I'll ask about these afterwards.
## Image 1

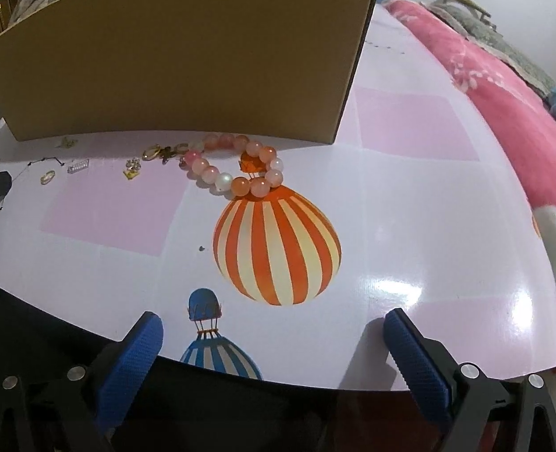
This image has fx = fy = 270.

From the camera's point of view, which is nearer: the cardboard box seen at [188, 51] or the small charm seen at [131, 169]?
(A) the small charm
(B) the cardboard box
B
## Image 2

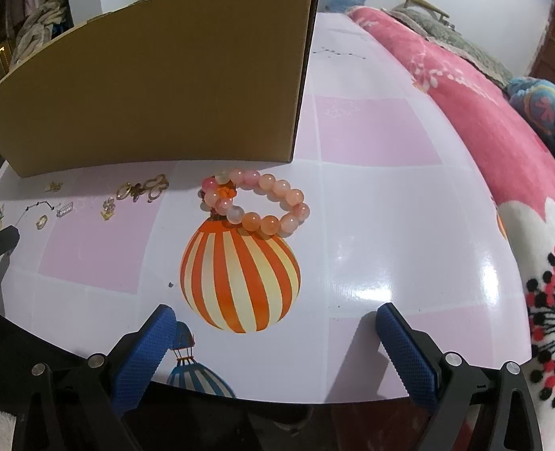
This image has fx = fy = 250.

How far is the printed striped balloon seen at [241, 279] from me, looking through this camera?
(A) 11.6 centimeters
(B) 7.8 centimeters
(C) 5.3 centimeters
A
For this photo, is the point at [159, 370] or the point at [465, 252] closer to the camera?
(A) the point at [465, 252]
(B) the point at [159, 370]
B
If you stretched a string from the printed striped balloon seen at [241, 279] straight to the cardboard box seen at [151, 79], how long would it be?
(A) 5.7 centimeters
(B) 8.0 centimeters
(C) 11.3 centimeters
C
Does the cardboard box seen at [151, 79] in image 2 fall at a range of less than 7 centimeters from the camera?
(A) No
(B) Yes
A
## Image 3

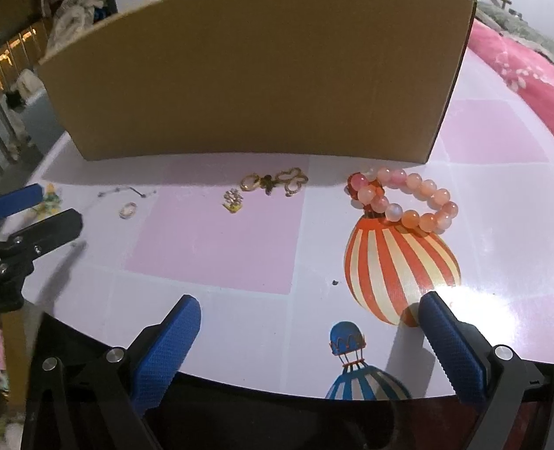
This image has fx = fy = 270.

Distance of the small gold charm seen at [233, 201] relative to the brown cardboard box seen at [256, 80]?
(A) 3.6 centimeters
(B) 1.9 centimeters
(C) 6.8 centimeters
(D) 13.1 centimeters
C
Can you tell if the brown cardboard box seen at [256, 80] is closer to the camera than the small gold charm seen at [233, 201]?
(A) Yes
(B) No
A
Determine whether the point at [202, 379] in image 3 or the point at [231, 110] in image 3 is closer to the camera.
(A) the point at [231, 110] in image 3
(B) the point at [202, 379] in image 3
B
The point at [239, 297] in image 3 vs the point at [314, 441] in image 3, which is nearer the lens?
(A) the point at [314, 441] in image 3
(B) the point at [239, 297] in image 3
A
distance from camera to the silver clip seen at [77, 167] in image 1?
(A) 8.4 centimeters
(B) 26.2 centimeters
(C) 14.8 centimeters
C
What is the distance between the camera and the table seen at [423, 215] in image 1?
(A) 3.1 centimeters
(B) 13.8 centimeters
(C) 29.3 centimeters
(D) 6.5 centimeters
B
